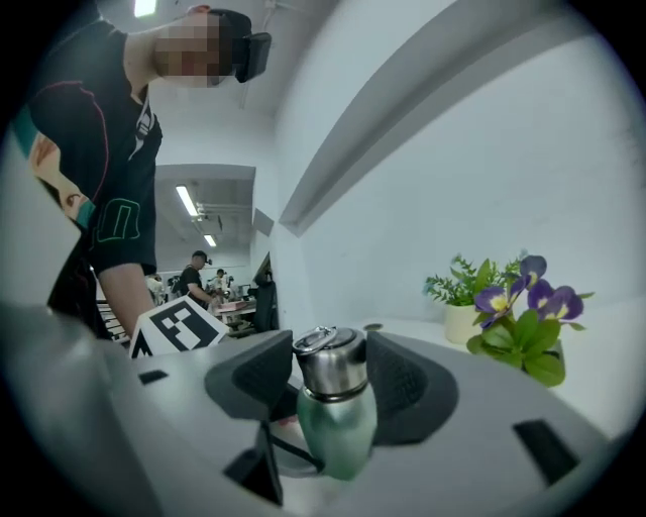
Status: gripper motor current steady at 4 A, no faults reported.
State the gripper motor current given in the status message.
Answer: The gripper motor current is 4 A.
I'd like the distance from the camera to the round steel lid @ (330, 363).
Answer: It's about 8.9cm away.
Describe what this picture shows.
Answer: A gripper with dark jaws holds a green bottle with a metal lid near potted plants on a white surface, while a person in a dark shirt and shorts stands at the left and others are in the room behind.
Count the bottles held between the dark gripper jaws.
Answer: There is one bottle between the jaws.
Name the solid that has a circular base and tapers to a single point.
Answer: A cone
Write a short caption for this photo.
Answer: Gripper holding a green metal-topped bottle
